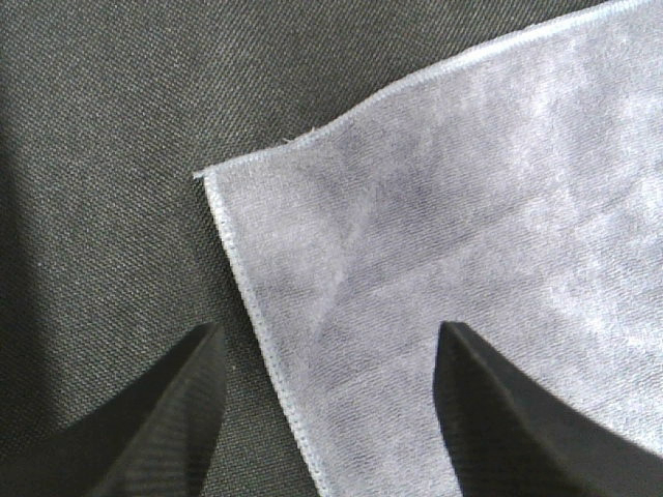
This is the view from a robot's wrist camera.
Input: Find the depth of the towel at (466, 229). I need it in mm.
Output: 212 millimetres
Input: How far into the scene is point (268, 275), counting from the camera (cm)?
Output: 20.5 centimetres
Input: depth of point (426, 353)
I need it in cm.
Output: 20.8 centimetres
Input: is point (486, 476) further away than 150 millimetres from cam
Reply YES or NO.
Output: NO
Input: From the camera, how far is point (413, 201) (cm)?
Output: 21.2 centimetres
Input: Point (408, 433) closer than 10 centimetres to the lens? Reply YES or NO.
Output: NO
